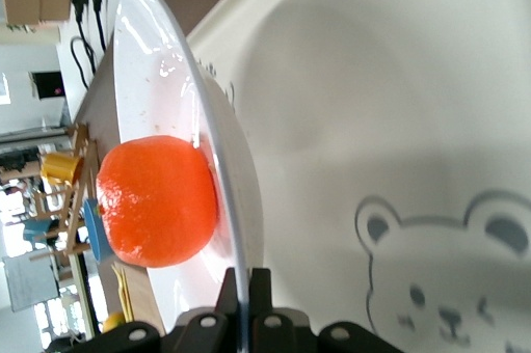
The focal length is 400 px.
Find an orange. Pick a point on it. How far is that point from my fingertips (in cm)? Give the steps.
Where the fingertips would meet: at (251, 293), depth ~ 16.4 cm
Orange: at (156, 191), depth ~ 19.3 cm
Forward = object depth - fingertip depth = 19.3 - 16.4 = 2.9 cm
Right of the fingertips ~ -4.8 cm
Down from the fingertips ~ -3.8 cm
Total distance = sqrt(forward**2 + right**2 + down**2) = sqrt(2.9**2 + (-4.8)**2 + (-3.8)**2) = 6.8 cm
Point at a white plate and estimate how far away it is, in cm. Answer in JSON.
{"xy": [167, 96], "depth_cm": 23.3}
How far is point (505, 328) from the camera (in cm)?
15.5
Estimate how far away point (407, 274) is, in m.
0.191
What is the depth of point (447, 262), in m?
0.172
